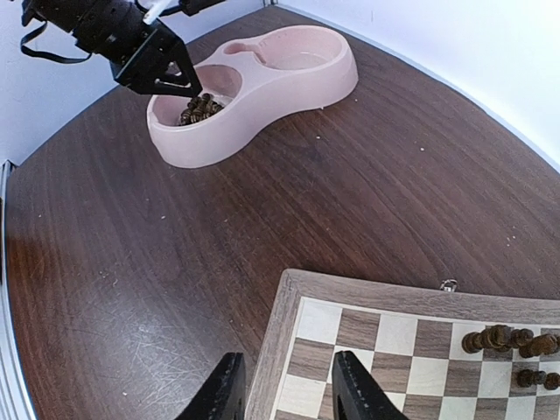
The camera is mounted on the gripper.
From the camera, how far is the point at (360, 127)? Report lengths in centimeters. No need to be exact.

34

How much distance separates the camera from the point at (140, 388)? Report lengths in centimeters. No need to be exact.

22

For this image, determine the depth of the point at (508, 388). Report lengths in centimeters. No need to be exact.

16

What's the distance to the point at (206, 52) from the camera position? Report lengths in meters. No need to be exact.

0.50

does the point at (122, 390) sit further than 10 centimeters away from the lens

Yep

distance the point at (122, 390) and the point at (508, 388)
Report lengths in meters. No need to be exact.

0.34

